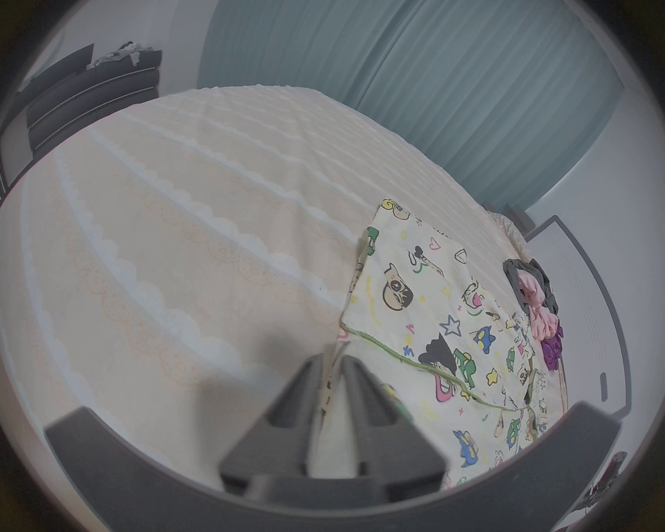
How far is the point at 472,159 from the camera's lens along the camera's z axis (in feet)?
3.33

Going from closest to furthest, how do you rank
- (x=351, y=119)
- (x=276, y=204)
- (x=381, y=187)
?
1. (x=276, y=204)
2. (x=381, y=187)
3. (x=351, y=119)

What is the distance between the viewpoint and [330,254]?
0.17 meters

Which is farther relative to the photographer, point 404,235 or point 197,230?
point 404,235

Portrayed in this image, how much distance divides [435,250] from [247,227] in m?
0.24

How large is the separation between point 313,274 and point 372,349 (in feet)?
0.24

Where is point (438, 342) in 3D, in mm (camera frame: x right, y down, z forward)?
(104, 74, 150)

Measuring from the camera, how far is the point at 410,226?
0.744 feet

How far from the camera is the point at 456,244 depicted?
243mm

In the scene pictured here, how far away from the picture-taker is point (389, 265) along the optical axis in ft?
0.57

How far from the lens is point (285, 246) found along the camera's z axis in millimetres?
147

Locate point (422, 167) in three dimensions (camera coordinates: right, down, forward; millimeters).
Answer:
(359, -392, 611)

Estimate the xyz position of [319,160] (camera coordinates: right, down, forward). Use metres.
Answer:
(-0.019, -0.167, 0.259)

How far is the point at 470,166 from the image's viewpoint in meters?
1.06

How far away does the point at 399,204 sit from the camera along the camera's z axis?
294mm

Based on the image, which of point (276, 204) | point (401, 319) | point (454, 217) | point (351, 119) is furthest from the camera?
point (351, 119)

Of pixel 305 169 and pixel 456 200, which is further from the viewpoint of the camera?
pixel 456 200

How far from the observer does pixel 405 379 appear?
0.12 metres

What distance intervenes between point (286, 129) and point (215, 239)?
0.29m

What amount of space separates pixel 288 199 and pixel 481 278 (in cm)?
39.0

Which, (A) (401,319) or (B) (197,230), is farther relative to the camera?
(A) (401,319)

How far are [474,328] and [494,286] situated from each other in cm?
24.2

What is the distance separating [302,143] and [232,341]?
0.31 meters
